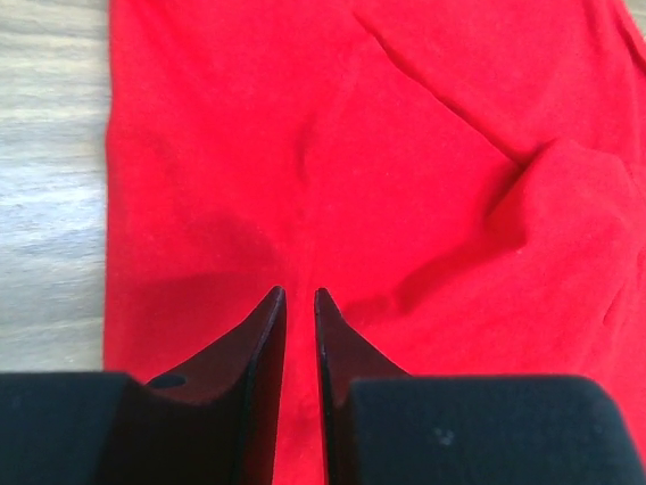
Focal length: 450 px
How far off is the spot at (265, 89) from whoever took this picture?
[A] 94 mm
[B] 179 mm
B
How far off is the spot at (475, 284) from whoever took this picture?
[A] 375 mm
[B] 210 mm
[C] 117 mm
B
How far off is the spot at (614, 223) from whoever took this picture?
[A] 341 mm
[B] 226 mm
B
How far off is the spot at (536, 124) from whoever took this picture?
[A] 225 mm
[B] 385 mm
A
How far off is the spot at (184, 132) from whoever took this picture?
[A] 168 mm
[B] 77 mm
A
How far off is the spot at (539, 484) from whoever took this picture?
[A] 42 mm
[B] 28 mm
B
